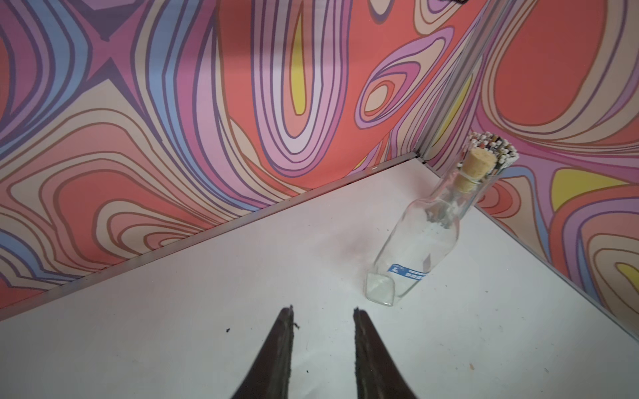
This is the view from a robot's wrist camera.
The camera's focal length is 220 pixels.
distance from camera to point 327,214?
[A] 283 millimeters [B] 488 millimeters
B
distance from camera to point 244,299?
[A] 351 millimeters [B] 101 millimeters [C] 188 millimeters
A
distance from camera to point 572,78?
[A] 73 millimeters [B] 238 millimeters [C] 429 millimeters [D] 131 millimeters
C
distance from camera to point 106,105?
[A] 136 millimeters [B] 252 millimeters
B
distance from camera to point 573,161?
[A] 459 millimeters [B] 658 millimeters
A
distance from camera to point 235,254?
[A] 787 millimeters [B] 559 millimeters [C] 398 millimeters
C
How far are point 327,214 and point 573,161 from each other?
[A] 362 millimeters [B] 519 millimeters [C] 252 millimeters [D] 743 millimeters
B
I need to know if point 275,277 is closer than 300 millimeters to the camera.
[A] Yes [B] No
B
